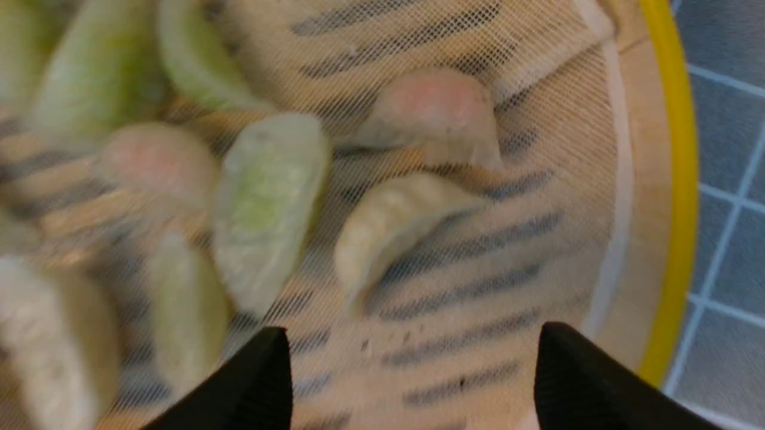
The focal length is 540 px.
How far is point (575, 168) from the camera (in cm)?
16.5
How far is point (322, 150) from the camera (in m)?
0.16
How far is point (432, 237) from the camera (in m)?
0.17
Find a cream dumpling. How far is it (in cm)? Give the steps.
Pixel: (388, 223)
Opposite edges: (335, 276), (449, 180)
Size in the image = √((449 - 335)² + (276 - 180)²) = 149 px
Physical size ≈ 4.7 cm
Depth = focal length · physical size / size in the image = 540 · 4.7 / 149 = 17.0 cm
